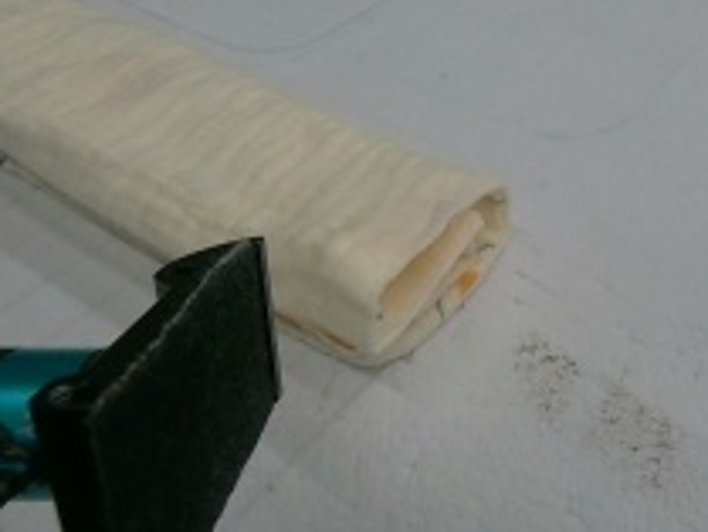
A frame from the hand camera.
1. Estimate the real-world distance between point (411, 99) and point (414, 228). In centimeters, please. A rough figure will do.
11 cm.
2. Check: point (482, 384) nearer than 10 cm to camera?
No.
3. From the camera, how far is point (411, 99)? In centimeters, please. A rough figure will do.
29 cm.
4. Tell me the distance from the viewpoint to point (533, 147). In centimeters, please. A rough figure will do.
26 cm.
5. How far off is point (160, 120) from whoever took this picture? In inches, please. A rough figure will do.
9 in.
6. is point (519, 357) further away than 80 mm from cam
Yes.
